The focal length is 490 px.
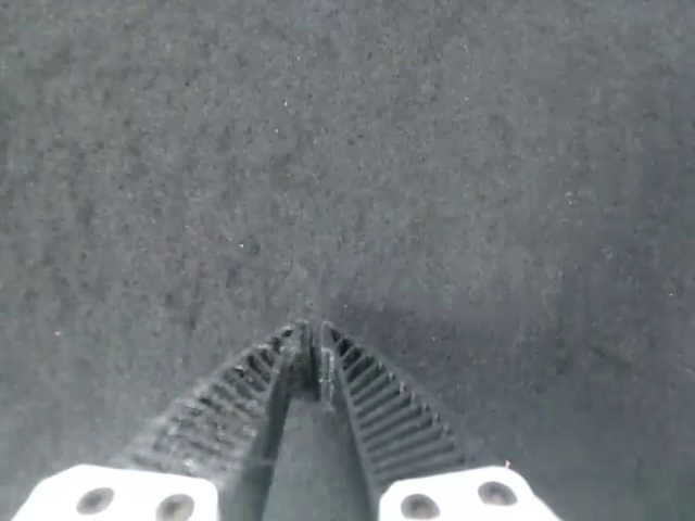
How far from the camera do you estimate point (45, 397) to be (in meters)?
0.134

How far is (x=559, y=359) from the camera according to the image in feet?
0.450

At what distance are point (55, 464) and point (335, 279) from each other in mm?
91

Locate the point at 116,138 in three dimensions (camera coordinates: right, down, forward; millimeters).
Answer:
(-63, -32, 139)

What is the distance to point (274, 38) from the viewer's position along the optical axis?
14.6 cm

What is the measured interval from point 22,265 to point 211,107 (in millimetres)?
68

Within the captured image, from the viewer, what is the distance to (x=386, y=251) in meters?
0.138

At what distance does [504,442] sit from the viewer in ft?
0.447

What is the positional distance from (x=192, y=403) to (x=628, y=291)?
0.402ft

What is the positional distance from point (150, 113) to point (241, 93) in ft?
0.085

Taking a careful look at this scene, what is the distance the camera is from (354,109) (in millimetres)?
143

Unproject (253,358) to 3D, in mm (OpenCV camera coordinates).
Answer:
(-20, 24, 113)

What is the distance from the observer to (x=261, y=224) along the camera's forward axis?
13.8cm

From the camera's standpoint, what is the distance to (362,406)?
0.326 feet

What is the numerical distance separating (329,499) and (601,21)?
15.8 centimetres

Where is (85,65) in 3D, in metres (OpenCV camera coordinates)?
(-0.075, -0.055, 0.146)

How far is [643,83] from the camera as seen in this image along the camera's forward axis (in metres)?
0.144
